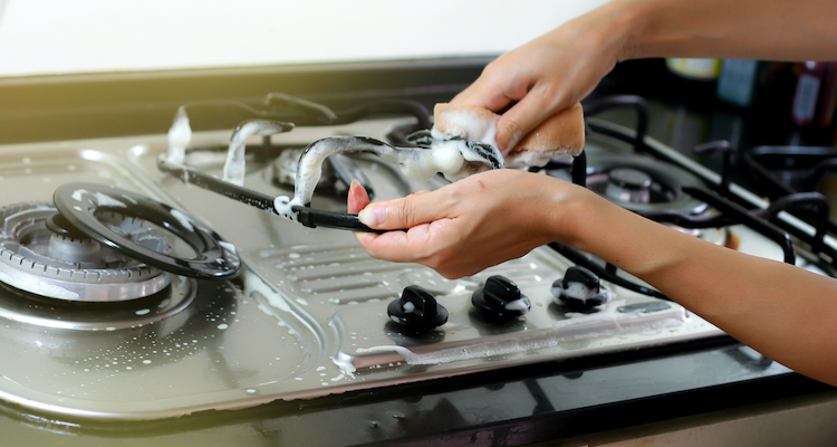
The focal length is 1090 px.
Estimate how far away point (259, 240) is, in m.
0.816
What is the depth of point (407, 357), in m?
0.673
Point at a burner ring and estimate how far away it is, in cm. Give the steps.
Pixel: (151, 212)
Endpoints: (55, 192), (240, 268)
Span in the image = sqrt((240 - 55)**2 + (268 - 192)**2) = 200 px
Real span ~ 13.5 cm
Distance from the camera = focal length * real span / span in the image = 1090 * 13.5 / 200 = 73.6 cm
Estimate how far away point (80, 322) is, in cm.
68.3
